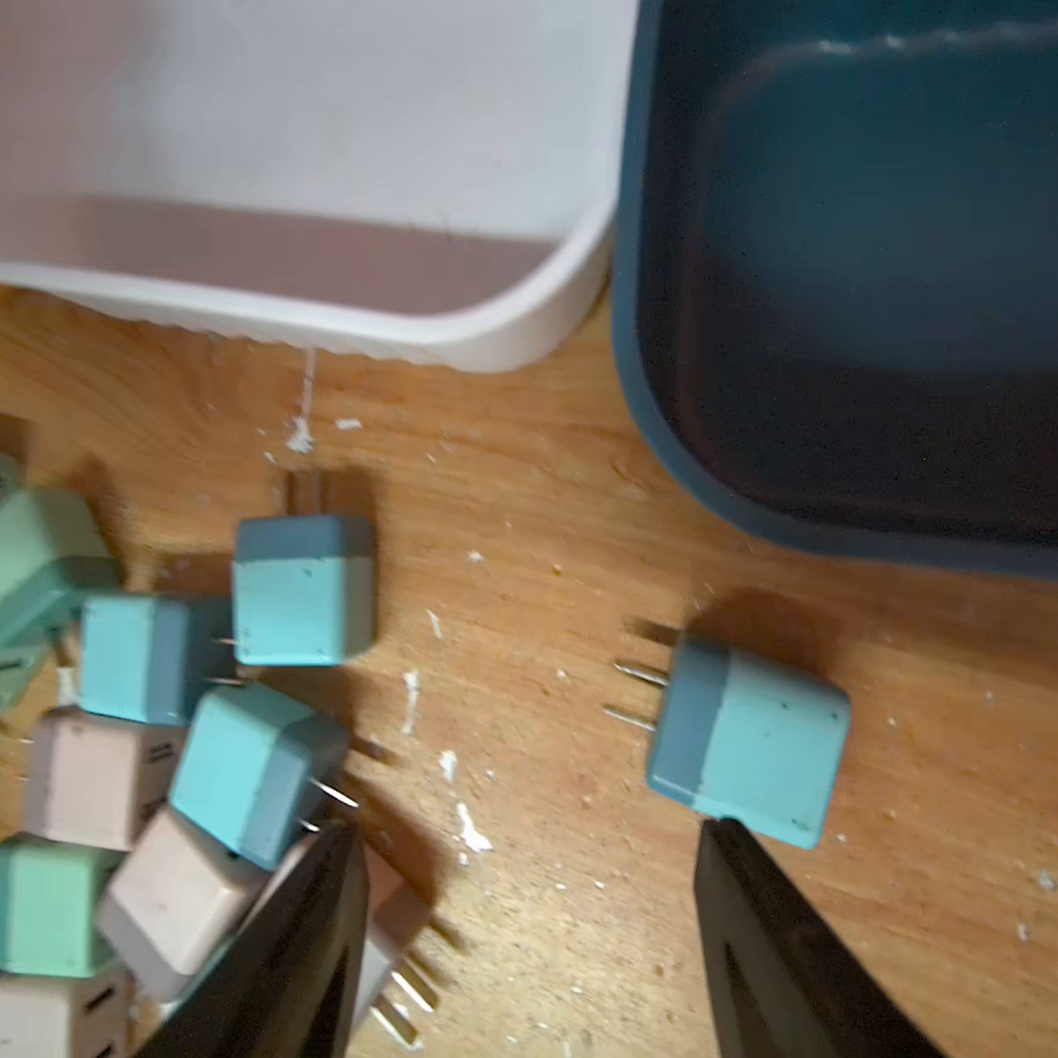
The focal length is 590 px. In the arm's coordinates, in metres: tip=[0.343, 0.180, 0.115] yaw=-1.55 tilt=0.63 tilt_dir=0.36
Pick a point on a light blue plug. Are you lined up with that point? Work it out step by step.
Light blue plug: pixel (304, 560)
Where the gripper would land if it went straight down: (605, 724)
Gap right in the image ≈ -0.094 m
Gap up in the image ≈ 0.048 m
Image right, in the arm's axes = (cos(yaw), sin(yaw)) = (cos(-1.55), sin(-1.55)) = (0.021, -1.000)
Image up, in the arm's axes = (-sin(yaw), cos(yaw)) = (1.000, 0.021)
Move = gap right × image right + gap up × image up = -0.094 × (0.021, -1.000) + 0.048 × (1.000, 0.021) = (0.046, 0.095) m
Target = tip + move = (0.343, 0.180) + (0.046, 0.095) = (0.389, 0.275) m
Length of the move = √(0.046² + 0.095²) = 0.106 m
Lined up (within 0.02 m)? 0.106 ≥ 0.02, so no
